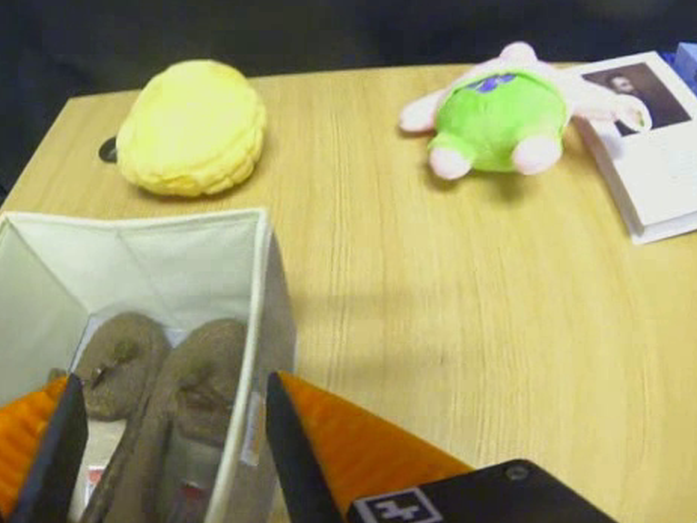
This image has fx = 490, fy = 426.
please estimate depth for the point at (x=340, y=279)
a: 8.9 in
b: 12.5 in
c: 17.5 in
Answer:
c
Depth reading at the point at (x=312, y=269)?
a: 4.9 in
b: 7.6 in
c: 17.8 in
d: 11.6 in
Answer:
c
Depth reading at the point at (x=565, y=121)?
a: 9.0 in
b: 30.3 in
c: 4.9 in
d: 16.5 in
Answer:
d
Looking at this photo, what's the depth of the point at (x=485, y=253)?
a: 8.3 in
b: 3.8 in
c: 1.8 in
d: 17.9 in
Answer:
d
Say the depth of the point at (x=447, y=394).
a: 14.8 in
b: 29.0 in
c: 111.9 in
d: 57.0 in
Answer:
a
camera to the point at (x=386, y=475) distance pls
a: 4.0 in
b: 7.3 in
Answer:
a
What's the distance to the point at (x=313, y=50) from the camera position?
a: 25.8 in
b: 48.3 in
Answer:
a
